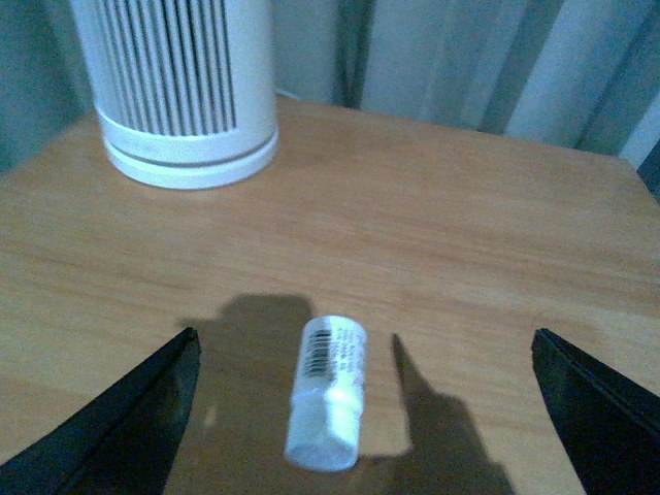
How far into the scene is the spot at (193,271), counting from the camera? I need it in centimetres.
Approx. 22.4 cm.

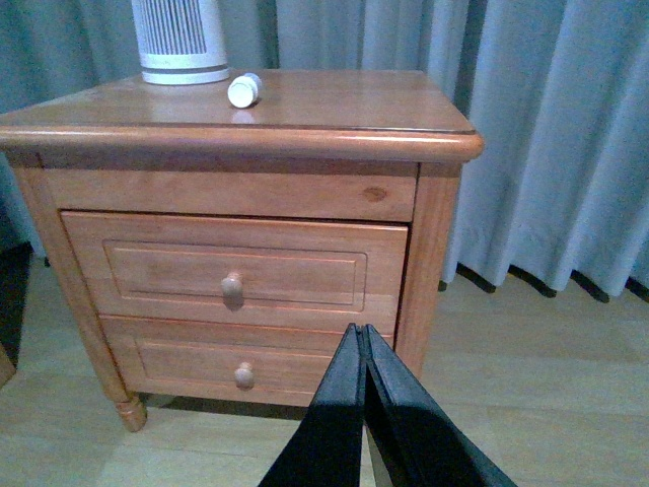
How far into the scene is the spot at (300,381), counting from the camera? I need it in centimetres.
Approx. 54.8 cm.

